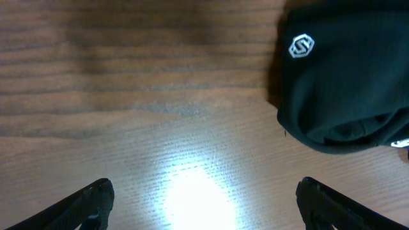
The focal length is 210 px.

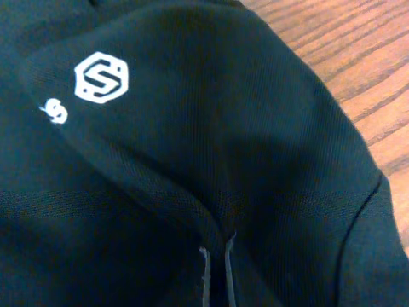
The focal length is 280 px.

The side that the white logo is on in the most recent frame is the left.
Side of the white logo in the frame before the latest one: right.
